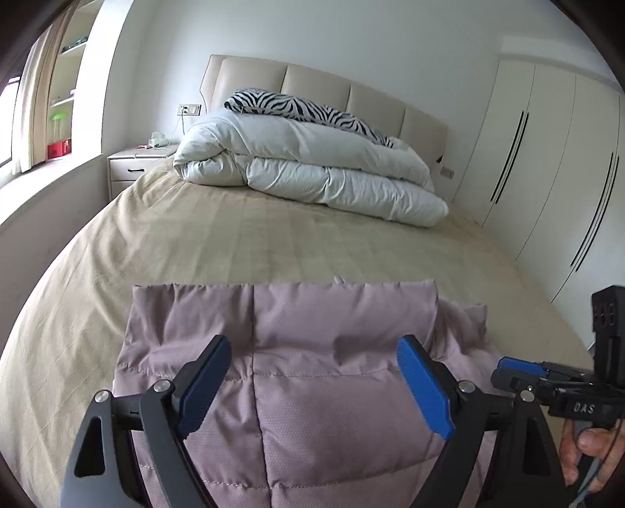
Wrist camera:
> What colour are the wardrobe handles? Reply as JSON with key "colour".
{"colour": "black"}
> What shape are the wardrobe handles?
They are long, thin bars.
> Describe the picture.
A wide-angle view of a bedroom shows a quilted cloth lying on a bed in front of gripper jaws, with folded bedding by the headboard and a wardrobe to the right.
> Depth of the bed at (273, 242) from the viewer?
0.481 m
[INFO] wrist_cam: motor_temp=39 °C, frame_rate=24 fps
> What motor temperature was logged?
39 °C
> how far away is the rolled duvet at (312, 167) from the camera in this shot
0.675 m
